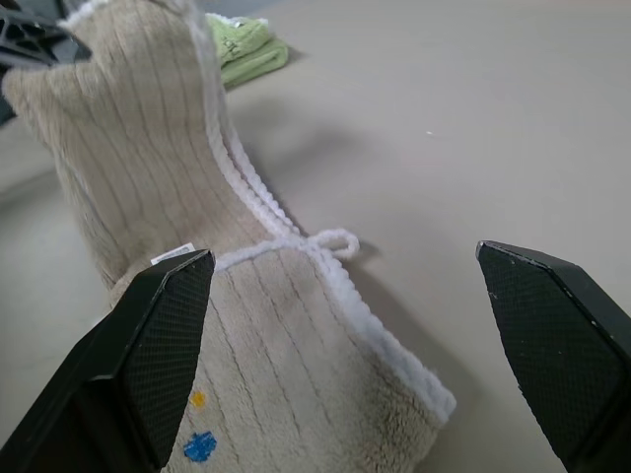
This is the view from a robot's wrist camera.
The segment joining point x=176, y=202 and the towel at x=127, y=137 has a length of 4.7 cm.
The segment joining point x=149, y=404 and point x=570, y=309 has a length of 7.4 cm.
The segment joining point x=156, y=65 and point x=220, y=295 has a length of 14.1 cm.
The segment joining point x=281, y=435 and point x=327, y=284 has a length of 6.4 cm.
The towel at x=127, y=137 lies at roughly 22.4 cm from the camera.
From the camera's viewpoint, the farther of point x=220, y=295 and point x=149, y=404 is point x=220, y=295.
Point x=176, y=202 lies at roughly 24.2 cm from the camera.
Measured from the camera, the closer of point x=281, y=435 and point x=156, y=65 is point x=281, y=435.
